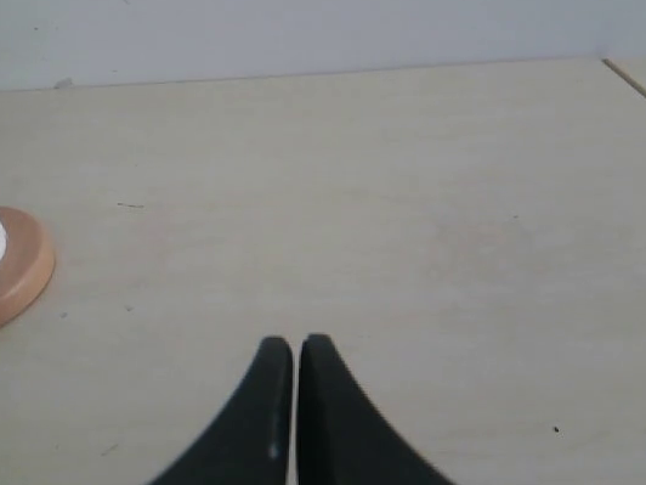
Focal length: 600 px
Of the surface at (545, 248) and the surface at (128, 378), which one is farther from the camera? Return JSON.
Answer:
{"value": "surface at (545, 248)"}
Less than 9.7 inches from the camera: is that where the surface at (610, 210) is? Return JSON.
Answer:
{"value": false}
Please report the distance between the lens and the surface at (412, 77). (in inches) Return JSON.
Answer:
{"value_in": 25.8}
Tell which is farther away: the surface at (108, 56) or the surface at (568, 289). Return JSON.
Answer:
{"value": "surface at (108, 56)"}
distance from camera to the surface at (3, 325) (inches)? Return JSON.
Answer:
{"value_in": 14.4}
